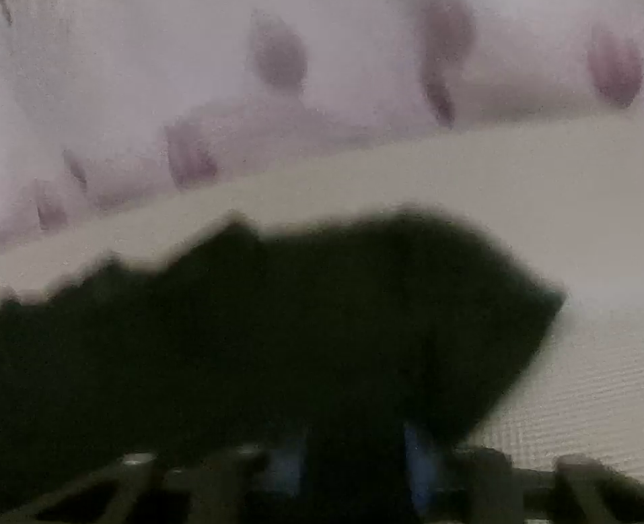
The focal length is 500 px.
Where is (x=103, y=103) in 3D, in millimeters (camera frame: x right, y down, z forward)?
(-247, -182, 513)

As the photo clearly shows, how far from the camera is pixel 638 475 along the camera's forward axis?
13.6 centimetres

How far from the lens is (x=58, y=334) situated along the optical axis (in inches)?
12.52

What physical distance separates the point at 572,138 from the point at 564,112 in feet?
0.15

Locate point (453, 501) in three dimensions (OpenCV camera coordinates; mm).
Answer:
(23, 41, 78)

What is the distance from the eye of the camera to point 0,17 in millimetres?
421

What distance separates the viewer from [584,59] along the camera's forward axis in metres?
0.37

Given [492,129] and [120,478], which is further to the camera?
[492,129]

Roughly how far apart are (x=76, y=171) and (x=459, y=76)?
459 mm

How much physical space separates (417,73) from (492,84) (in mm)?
70

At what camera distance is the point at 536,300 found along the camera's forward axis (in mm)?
220

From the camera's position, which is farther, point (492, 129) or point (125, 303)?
point (492, 129)

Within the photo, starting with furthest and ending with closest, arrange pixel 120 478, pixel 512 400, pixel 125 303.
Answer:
1. pixel 125 303
2. pixel 512 400
3. pixel 120 478

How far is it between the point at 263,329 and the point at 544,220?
17.6 centimetres

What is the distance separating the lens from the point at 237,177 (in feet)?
1.76

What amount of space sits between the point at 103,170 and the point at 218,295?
36.3 centimetres

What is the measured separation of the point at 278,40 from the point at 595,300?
36.6 cm

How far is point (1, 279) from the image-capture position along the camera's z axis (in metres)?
0.57

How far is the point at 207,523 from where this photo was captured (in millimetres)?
66

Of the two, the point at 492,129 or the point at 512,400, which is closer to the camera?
the point at 512,400

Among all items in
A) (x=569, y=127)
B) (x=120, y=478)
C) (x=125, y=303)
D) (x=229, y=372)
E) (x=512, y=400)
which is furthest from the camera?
(x=569, y=127)

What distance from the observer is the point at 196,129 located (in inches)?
20.46

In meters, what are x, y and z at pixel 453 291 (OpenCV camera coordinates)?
(0.062, 0.014, 0.234)
